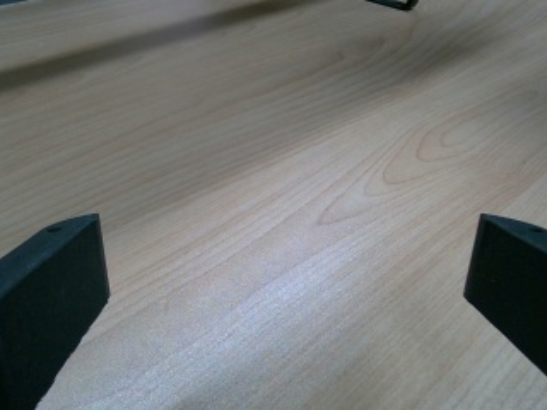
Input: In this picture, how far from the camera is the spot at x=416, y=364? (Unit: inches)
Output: Depth: 6.3 inches.
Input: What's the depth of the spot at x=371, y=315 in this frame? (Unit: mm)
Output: Maybe 177 millimetres.
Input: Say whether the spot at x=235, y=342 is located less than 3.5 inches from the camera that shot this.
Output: No
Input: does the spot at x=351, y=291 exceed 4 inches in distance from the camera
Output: Yes
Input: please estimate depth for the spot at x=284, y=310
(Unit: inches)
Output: Looks like 7.0 inches.
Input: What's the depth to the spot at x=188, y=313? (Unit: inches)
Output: It's roughly 6.9 inches from the lens.
